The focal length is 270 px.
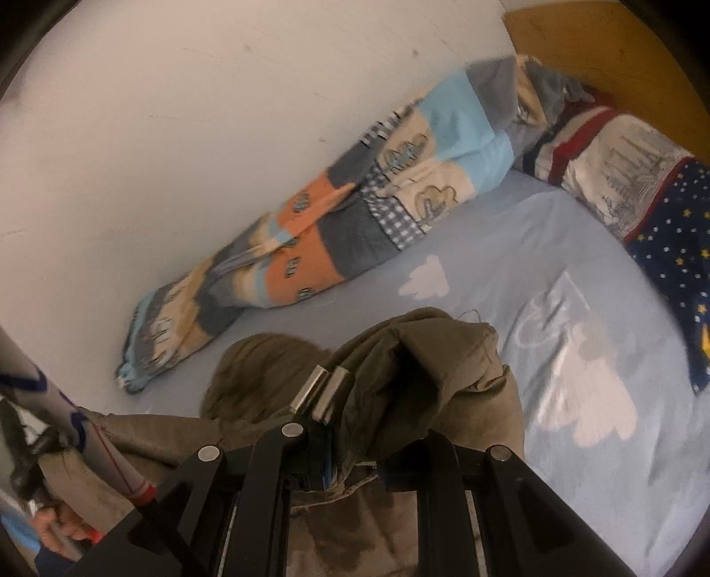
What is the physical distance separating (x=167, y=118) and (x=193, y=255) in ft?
2.038

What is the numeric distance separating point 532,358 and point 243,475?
1.015 feet

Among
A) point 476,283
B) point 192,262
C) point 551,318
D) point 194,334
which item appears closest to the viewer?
point 551,318

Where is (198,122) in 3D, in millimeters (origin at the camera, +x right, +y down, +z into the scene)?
(-533, -649, 683)

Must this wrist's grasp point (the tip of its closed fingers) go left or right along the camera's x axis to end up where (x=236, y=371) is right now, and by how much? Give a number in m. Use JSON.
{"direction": "left", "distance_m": 0.158}

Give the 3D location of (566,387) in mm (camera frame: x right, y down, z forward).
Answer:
(231, 86, 213)

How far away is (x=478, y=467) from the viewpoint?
2.53 inches

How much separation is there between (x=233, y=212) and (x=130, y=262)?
676 mm

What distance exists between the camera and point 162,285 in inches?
45.26

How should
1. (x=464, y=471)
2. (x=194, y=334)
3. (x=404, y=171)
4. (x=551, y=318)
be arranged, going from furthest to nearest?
1. (x=194, y=334)
2. (x=404, y=171)
3. (x=551, y=318)
4. (x=464, y=471)

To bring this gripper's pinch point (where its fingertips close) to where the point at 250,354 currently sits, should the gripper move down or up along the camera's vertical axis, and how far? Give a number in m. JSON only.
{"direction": "down", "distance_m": 0.029}

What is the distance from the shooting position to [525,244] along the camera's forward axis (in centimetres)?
36.5

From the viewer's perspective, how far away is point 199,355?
713 millimetres

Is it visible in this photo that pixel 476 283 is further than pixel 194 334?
No

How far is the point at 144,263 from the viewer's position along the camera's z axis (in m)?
1.057

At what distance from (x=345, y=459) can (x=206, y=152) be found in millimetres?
1058

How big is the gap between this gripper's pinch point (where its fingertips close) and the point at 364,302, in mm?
361

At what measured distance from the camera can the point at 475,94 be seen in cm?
34.6

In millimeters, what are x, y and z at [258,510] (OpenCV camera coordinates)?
(-21, 46, 46)

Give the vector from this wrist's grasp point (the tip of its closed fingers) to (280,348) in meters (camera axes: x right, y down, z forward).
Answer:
(-0.096, 0.020, 0.231)

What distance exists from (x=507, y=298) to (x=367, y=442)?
33.0cm

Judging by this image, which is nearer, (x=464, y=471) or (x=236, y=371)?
(x=464, y=471)

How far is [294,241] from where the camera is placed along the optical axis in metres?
0.589

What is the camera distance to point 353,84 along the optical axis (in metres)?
0.659

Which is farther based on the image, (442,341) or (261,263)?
(261,263)

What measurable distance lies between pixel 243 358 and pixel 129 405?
95.1 cm

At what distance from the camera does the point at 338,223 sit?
1.751ft
